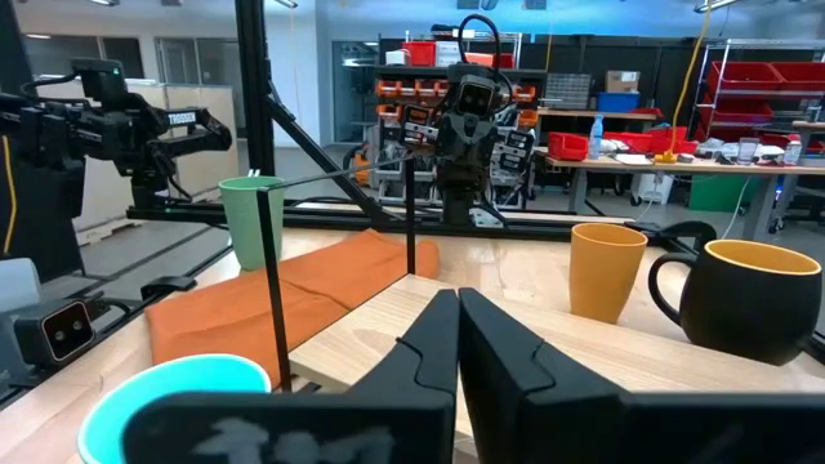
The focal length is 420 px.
fingers to the dark mug how far
(in inches) Reply in plain English. Answer: Measured at the fingertips, my distance to the dark mug is 15.3 inches.
fingers to the orange cup how far
(in inches) Reply in plain English. Answer: Measured at the fingertips, my distance to the orange cup is 15.2 inches.
